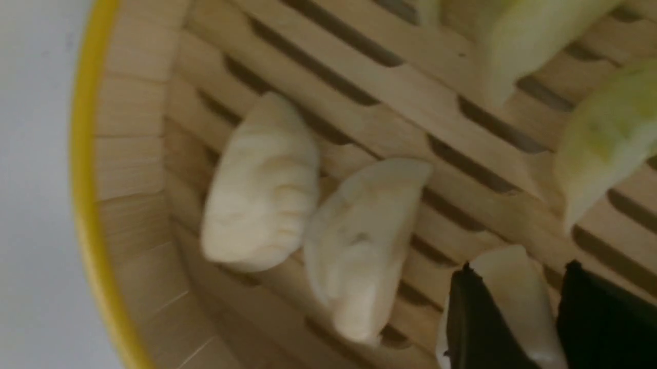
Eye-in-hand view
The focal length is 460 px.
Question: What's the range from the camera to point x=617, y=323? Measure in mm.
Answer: about 94 millimeters

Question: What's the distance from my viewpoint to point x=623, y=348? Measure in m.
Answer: about 0.093 meters

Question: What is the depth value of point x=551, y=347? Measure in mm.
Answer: about 122 millimeters

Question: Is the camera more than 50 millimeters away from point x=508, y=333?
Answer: yes

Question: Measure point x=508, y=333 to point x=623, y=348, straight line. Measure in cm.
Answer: about 2.7 centimeters

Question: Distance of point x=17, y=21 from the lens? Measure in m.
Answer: about 0.164 meters

